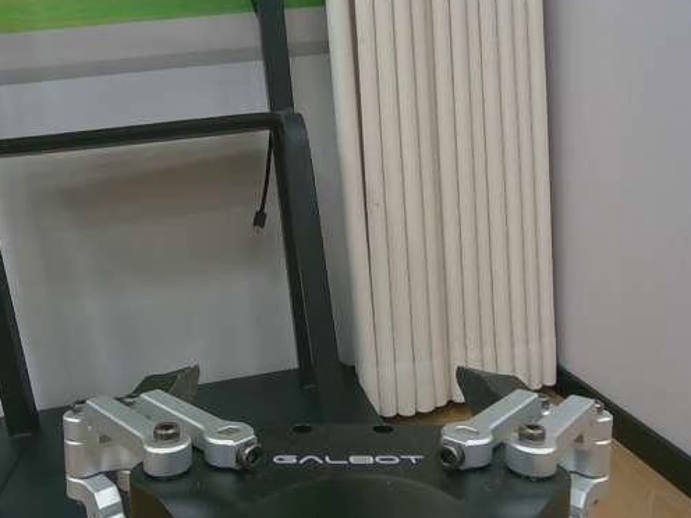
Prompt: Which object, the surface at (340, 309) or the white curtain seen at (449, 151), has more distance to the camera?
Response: The surface at (340, 309) is the farther one.

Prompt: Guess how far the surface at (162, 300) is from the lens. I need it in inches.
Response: It's about 41.5 in away.

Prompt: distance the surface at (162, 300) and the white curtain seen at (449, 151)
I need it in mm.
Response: ~612 mm

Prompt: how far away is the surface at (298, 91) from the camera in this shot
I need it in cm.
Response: Its depth is about 102.1 cm.

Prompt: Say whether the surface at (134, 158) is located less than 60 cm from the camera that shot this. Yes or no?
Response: no

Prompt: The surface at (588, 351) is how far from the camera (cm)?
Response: 101.9 cm from the camera.

